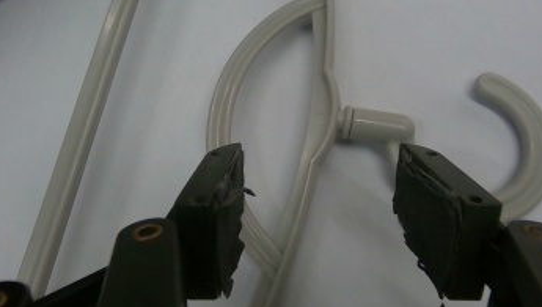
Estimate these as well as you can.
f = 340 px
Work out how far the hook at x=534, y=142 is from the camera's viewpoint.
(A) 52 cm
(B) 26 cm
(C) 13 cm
C
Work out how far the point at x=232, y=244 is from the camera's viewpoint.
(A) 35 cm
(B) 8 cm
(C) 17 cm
B
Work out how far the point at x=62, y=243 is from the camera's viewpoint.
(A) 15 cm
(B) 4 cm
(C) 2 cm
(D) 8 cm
A
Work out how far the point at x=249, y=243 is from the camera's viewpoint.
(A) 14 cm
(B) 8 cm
A
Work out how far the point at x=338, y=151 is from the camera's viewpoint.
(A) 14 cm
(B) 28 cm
A
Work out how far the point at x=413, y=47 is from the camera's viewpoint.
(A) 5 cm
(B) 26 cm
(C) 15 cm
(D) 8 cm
C
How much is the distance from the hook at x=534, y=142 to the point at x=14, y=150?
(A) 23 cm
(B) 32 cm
A
